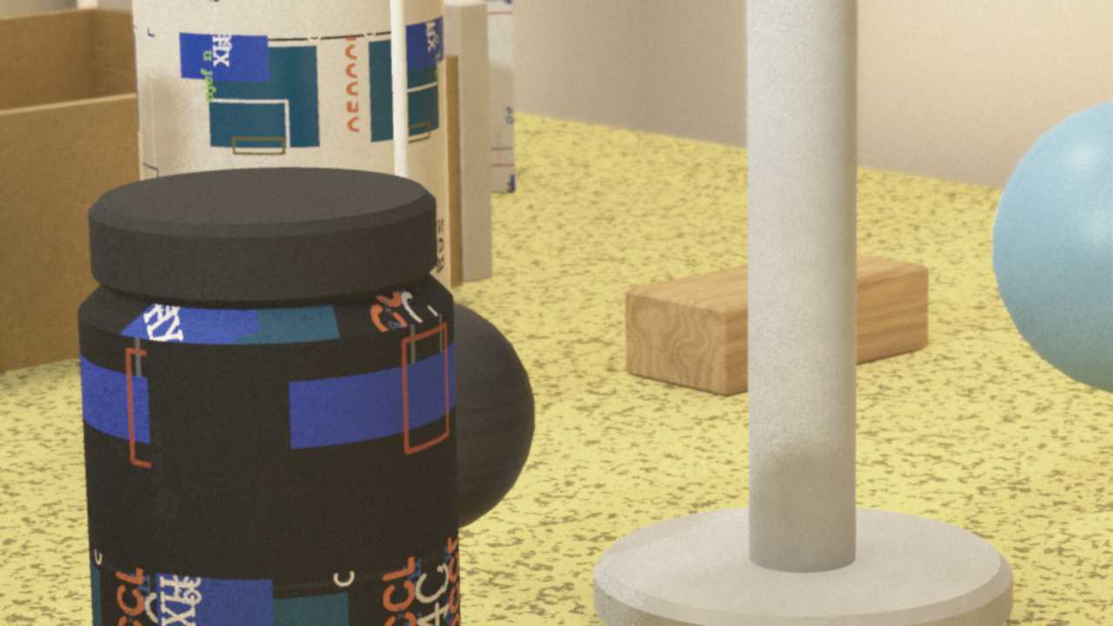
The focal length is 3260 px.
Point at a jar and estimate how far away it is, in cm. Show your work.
Position in the image: (269, 402)
Opposite edges: (82, 402), (455, 394)
Size in pixels = √((455 − 82)² + (402 − 394)²) = 373 px
Physical size ≈ 6.6 cm
Depth = focal length × physical size ÷ size in pixels = 3260 × 6.6 ÷ 373 = 57.7 cm
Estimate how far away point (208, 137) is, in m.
0.896
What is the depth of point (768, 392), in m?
0.771
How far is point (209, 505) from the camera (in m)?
0.563
